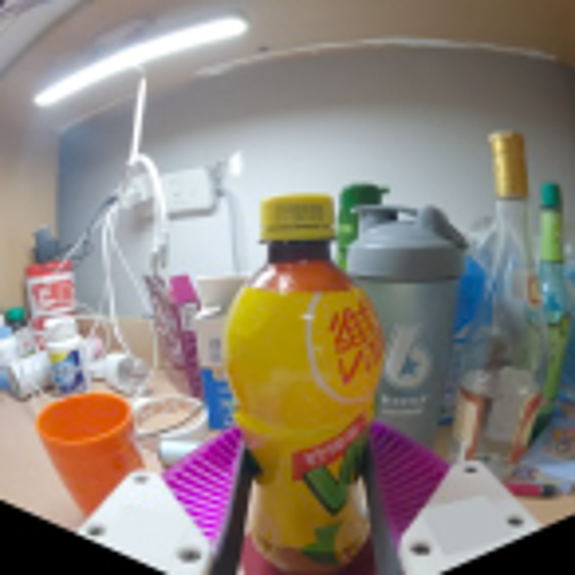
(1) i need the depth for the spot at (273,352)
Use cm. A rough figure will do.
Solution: 9 cm
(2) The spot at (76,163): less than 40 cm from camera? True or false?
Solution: false
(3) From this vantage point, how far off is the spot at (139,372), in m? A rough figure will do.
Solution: 0.44 m
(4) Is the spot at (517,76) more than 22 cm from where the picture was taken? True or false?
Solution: true
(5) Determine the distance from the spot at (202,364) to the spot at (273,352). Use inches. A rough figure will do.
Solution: 10 in
